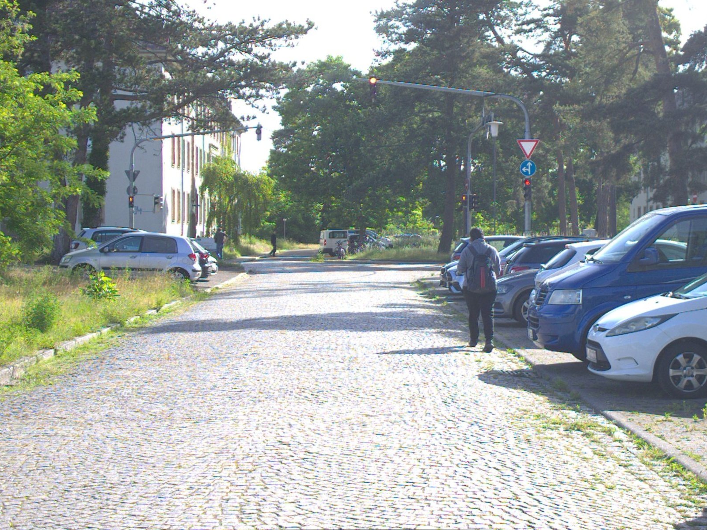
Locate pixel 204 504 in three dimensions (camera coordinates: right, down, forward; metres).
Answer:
(-0.83, 1.32, 8.42)

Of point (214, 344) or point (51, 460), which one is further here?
point (214, 344)

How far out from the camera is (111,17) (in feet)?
191

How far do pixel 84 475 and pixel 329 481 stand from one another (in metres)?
1.62

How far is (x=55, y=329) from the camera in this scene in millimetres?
20856

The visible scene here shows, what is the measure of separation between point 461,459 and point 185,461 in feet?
6.09

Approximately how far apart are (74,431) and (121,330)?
39.6 ft

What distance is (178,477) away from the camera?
9437 mm

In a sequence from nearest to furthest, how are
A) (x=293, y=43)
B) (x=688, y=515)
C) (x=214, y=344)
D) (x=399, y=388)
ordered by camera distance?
(x=688, y=515)
(x=399, y=388)
(x=214, y=344)
(x=293, y=43)

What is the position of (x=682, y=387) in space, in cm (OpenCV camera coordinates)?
(319, 118, 1466)

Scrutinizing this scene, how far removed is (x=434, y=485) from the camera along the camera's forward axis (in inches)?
357

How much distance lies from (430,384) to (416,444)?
4731mm

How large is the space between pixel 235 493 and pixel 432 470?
1.51 metres

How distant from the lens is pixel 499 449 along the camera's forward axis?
35.9 feet

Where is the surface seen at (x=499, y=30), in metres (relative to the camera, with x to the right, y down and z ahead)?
(7.63, -12.24, 79.31)

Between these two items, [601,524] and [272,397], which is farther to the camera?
[272,397]

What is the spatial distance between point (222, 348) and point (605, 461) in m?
9.76

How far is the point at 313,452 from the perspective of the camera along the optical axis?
10.5 meters

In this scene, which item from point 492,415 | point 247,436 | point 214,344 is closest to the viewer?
point 247,436

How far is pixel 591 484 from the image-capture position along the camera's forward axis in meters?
9.55

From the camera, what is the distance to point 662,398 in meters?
15.0

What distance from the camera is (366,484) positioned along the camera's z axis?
363 inches

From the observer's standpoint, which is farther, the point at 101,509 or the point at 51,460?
the point at 51,460
